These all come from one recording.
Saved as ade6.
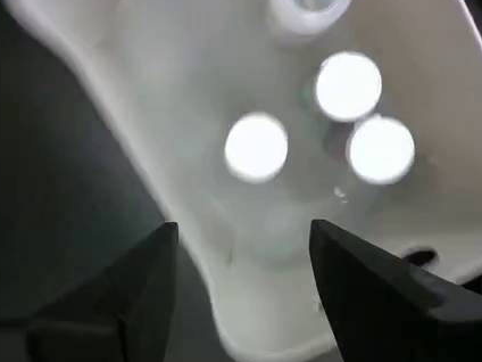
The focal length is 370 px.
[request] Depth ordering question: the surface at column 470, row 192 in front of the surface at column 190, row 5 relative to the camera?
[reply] Yes
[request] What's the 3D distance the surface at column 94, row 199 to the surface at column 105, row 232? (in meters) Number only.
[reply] 0.022
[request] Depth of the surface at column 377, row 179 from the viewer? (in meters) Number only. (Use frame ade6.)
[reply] 0.159
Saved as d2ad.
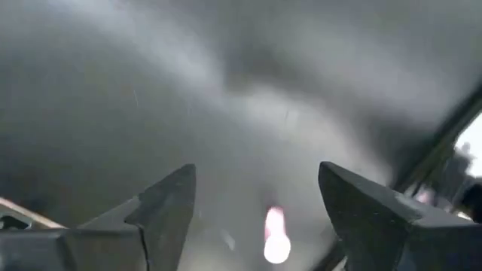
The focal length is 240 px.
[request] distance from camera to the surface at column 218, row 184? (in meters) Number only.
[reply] 0.331
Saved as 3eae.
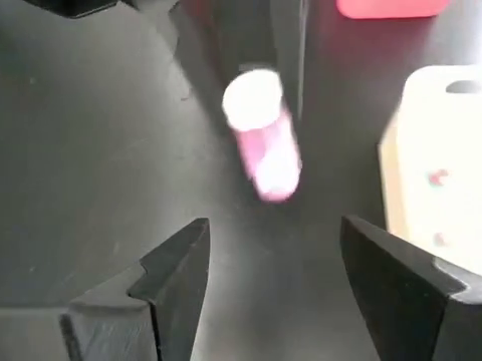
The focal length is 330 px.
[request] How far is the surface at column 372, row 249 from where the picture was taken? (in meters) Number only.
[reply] 0.083
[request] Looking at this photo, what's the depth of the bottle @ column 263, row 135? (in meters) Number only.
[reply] 0.123
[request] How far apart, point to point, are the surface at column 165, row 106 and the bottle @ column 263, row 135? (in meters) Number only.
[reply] 0.223
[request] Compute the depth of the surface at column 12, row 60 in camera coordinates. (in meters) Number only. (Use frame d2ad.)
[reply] 0.316
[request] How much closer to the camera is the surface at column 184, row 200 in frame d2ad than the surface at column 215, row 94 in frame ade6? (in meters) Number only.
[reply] 0.125
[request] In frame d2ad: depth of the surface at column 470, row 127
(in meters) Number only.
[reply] 0.260
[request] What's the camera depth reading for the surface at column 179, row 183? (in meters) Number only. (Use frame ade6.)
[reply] 0.219
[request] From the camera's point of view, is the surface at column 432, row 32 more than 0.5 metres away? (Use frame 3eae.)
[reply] No
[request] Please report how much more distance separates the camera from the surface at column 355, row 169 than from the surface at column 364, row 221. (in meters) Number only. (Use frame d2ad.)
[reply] 0.222
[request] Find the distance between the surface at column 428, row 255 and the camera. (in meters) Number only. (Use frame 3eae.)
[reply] 0.074
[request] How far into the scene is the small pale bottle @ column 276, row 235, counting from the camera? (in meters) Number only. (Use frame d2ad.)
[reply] 0.285
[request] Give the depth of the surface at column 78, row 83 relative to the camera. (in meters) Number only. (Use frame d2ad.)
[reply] 0.313
